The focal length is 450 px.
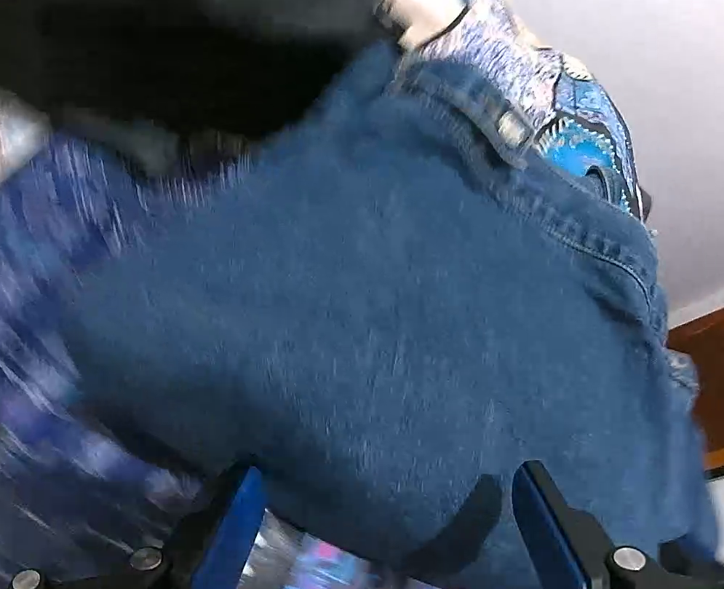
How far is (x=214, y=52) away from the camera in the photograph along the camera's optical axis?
15.3 cm

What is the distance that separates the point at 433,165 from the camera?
178 mm

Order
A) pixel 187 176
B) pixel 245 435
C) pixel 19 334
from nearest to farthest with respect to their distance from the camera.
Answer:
pixel 245 435, pixel 19 334, pixel 187 176

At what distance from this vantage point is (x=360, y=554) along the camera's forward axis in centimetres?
11.2

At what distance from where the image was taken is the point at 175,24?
0.13 meters

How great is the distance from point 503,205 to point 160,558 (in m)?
0.18

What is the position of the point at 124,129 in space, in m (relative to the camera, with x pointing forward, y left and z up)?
(0.197, 0.122, 0.088)

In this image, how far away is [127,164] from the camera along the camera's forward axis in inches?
7.51

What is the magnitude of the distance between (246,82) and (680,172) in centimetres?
171.1

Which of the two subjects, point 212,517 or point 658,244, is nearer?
point 212,517

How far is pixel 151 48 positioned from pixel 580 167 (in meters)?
0.41

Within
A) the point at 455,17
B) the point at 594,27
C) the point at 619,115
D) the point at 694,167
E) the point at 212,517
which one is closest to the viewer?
the point at 212,517

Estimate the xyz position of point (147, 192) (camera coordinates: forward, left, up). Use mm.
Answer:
(193, 102, 51)

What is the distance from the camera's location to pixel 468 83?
7.30 inches

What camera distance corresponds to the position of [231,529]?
3.14 inches

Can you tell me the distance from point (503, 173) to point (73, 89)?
20.9 cm

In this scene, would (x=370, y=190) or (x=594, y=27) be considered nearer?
(x=370, y=190)

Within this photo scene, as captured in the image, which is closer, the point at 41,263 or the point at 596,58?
the point at 41,263

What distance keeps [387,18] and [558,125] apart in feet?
1.01

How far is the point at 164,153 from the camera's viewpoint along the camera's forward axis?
0.21 metres

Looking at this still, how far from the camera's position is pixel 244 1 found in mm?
125

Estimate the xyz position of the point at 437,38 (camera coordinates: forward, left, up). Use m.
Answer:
(0.404, -0.072, 0.268)

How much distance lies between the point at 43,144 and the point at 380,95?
0.530 ft
